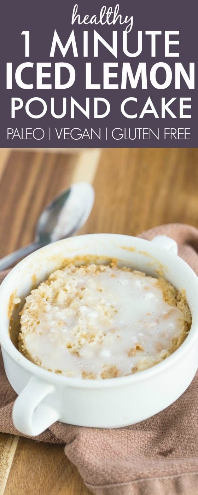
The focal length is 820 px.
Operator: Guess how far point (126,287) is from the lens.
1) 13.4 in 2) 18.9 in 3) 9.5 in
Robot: 2
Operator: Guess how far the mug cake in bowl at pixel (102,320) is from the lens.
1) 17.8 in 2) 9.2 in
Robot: 1
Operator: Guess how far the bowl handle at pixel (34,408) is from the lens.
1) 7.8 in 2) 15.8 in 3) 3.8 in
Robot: 2
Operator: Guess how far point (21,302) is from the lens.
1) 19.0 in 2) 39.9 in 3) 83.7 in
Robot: 1
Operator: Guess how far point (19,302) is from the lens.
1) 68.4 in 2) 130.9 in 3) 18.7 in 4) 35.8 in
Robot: 3
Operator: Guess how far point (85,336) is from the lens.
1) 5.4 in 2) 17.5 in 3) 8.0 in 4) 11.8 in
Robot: 2
